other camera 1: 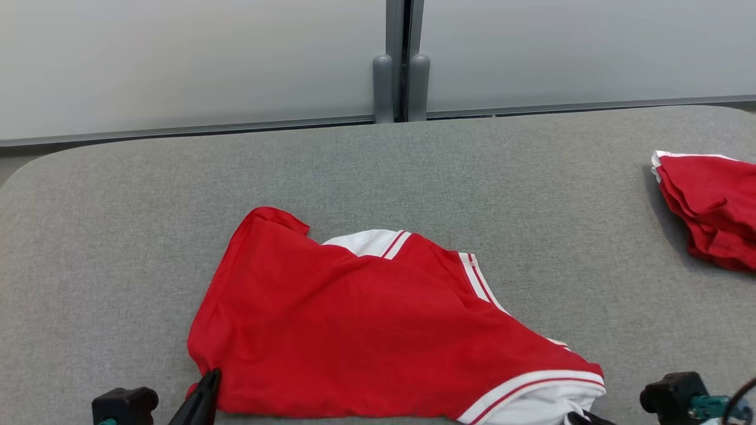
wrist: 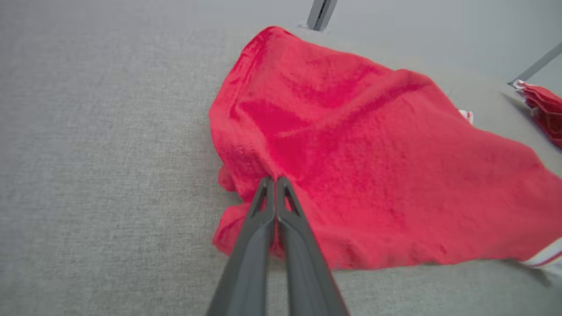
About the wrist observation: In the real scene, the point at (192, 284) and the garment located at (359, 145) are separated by 15.3 cm, point to point.
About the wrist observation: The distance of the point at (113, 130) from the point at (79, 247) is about 8.5 cm.
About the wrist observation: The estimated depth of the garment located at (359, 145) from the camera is 17.5 cm.
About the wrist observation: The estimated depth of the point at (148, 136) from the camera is 16.0 cm.
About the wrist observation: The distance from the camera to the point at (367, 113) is 18.1 cm.
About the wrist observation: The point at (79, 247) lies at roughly 11.6 cm from the camera.
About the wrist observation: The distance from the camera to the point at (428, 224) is 17.3 cm.
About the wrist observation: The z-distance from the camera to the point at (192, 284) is 12.2 cm.
